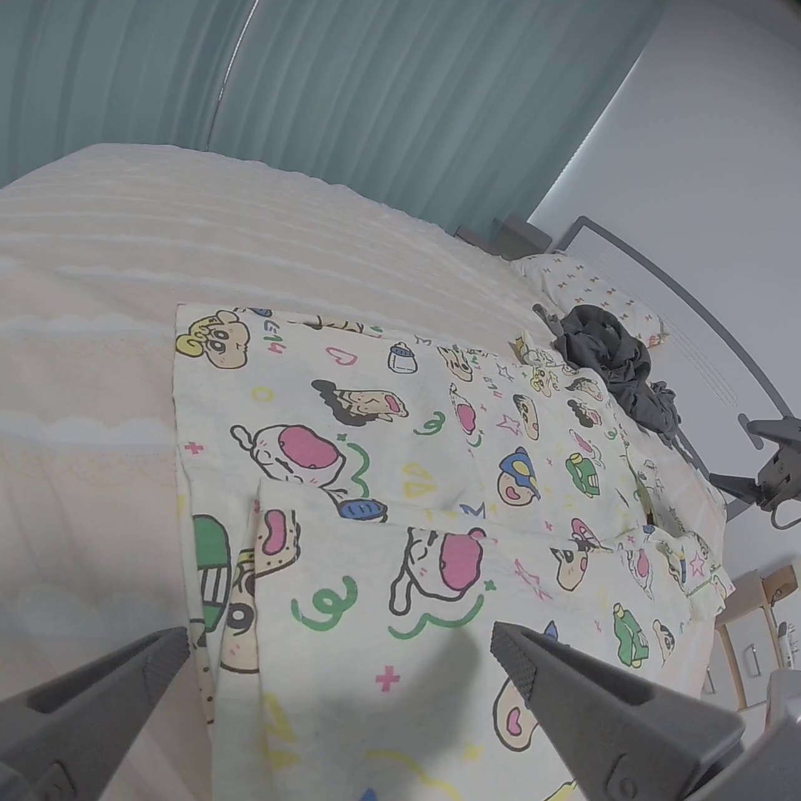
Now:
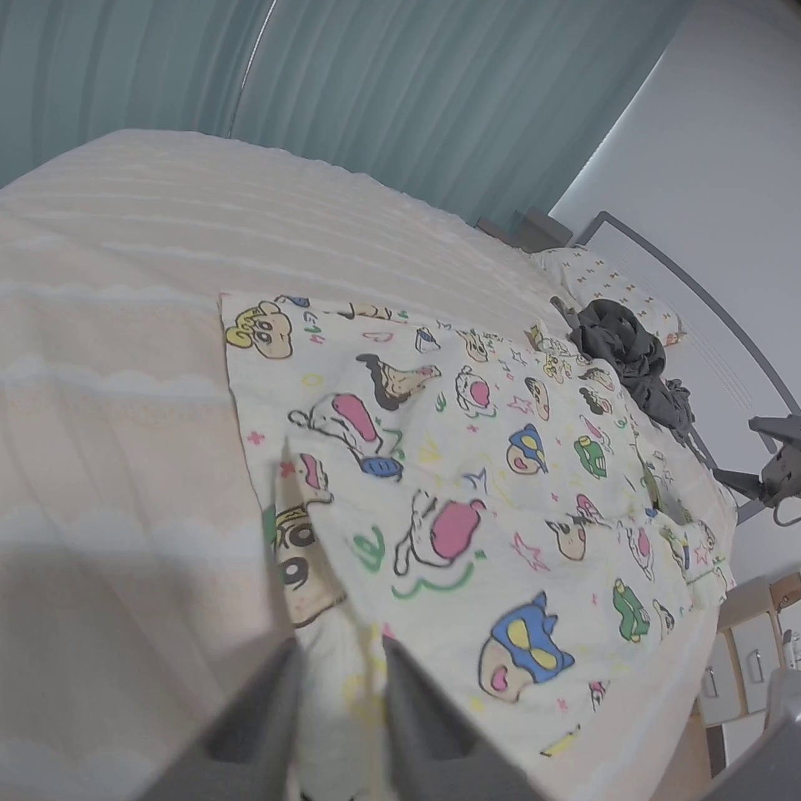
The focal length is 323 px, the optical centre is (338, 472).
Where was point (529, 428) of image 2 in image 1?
[520, 452]
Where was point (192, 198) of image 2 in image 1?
[160, 214]
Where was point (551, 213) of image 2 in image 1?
[530, 219]
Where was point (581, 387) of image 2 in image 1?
[569, 399]
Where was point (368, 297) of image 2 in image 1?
[341, 313]
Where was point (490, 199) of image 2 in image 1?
[469, 207]
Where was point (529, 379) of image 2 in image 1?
[517, 396]
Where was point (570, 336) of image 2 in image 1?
[555, 345]
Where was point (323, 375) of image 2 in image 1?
[291, 409]
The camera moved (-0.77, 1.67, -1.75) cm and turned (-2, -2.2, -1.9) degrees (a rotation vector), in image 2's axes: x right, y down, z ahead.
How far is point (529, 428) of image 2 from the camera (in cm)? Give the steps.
Match in image 1: (520, 452)
Lens distortion: too large to triangulate
Depth ≈ 23.5 cm
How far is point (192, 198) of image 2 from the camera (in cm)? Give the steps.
Match in image 1: (160, 214)
Lens distortion: too large to triangulate
Depth ≈ 28.6 cm
